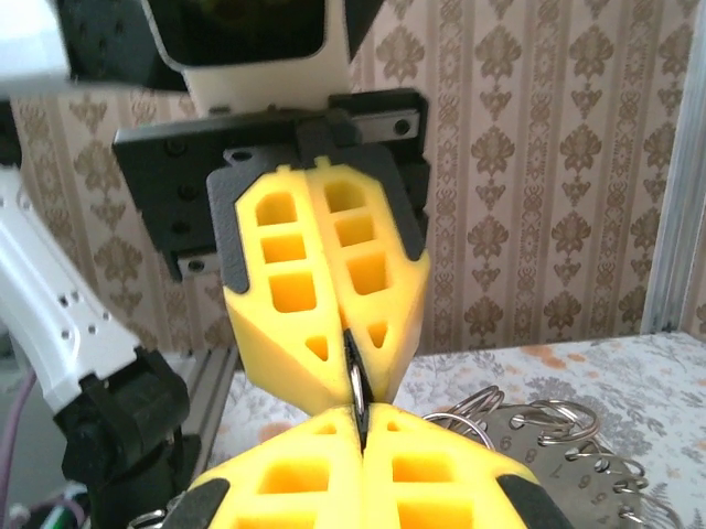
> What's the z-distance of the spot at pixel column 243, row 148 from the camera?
129 mm
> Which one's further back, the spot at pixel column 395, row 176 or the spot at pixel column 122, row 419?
the spot at pixel column 122, row 419
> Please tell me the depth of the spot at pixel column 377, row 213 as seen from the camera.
114 mm
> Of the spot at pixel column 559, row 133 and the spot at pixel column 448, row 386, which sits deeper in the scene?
the spot at pixel column 559, row 133
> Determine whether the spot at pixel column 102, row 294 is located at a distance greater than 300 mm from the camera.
yes
